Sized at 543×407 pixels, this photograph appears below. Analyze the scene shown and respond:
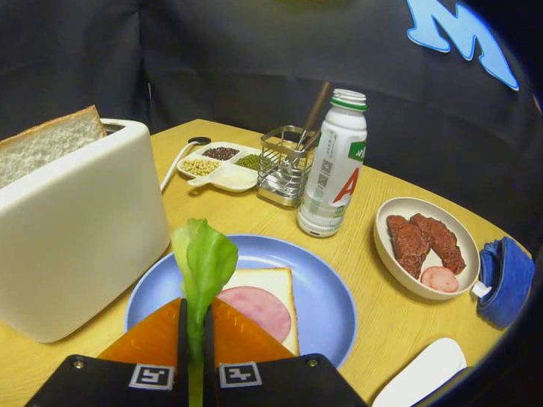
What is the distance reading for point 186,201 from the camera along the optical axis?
0.360 m

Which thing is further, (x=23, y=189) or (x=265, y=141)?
(x=265, y=141)

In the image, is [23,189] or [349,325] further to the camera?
[349,325]

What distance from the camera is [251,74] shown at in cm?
57.5

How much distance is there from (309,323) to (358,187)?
32.5cm

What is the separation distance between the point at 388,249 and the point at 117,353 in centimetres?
33.5

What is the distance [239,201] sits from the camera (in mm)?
378

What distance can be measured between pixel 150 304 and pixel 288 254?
0.155 m

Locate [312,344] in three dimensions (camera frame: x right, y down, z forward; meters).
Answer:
(0.052, 0.149, 0.190)

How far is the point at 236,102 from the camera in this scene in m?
0.648

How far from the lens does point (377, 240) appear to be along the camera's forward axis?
302mm

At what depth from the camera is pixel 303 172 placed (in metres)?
0.357

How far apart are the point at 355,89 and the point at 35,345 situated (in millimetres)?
764

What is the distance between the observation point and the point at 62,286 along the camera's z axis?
0.121 metres

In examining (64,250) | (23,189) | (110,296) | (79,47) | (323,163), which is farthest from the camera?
(79,47)

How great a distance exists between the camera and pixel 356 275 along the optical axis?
0.915 ft

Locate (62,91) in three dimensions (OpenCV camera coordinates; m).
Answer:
(-0.620, -0.420, 0.463)
